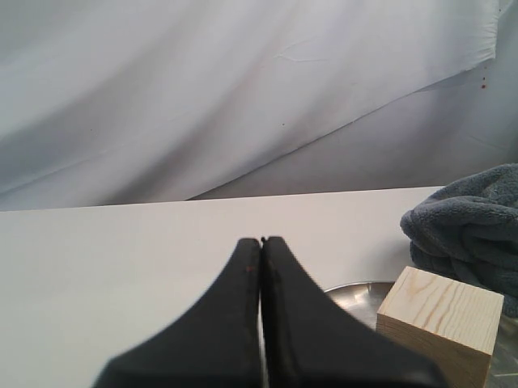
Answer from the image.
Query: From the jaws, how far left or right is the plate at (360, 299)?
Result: right: 8.4 cm
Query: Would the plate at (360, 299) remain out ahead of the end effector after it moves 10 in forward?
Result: nope
